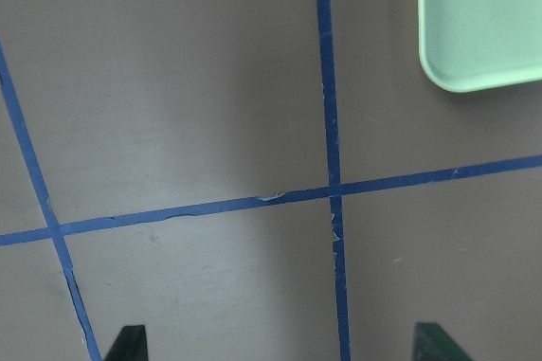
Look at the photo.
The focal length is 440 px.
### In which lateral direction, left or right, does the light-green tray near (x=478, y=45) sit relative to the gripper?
Right.

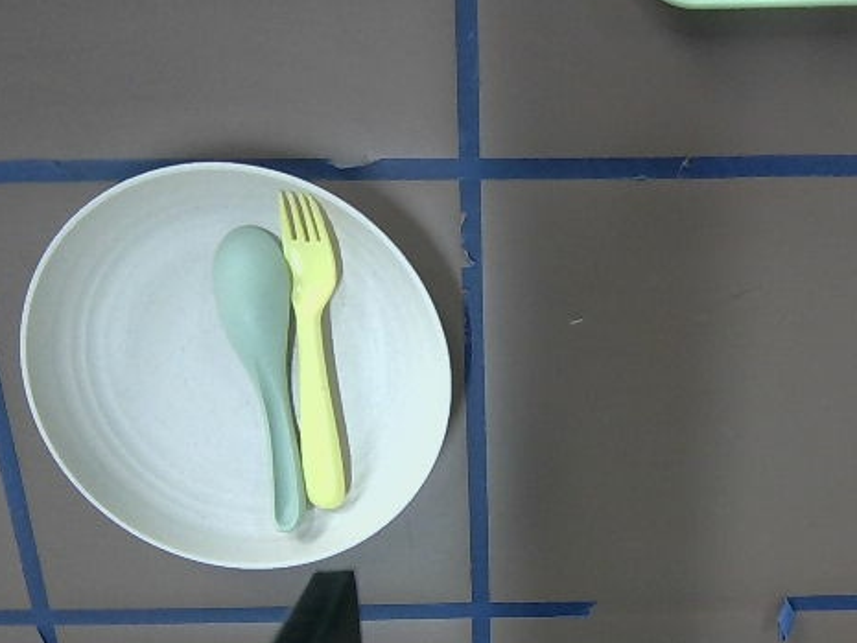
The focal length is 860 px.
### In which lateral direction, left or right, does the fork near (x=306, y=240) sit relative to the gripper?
Left.

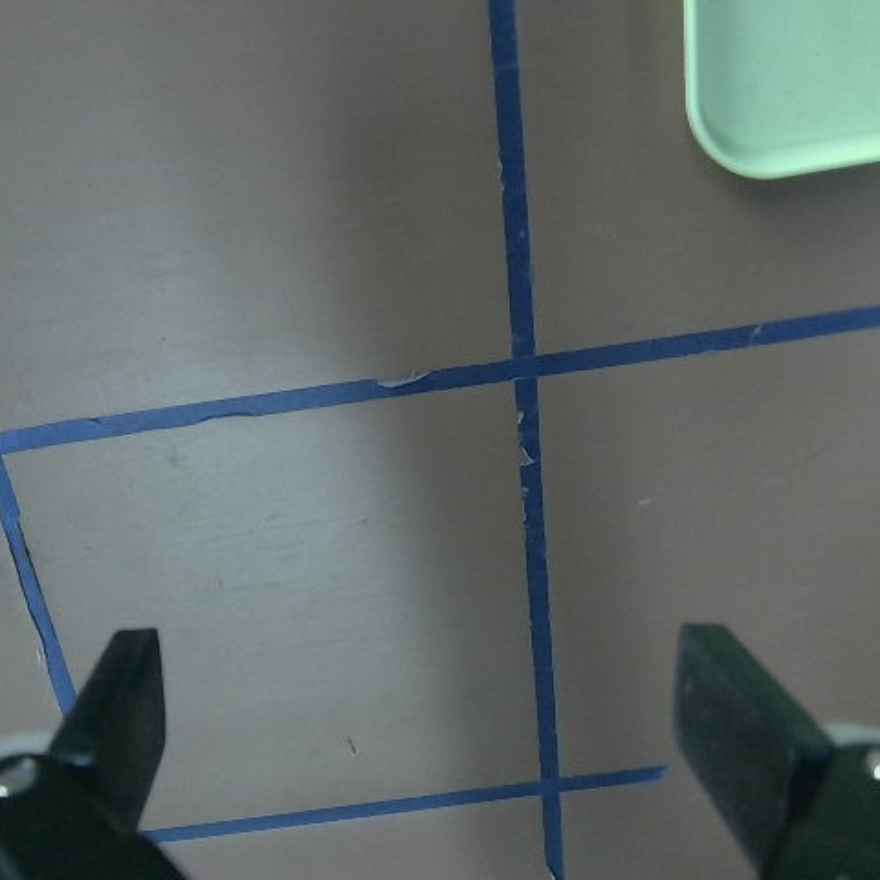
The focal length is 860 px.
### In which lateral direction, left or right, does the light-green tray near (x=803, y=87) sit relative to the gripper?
Right.

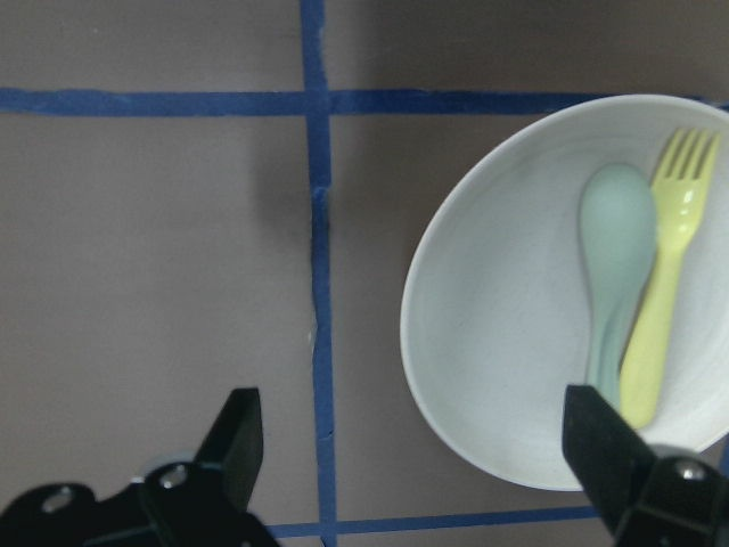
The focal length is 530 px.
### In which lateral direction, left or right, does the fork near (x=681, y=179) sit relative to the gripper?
Right.

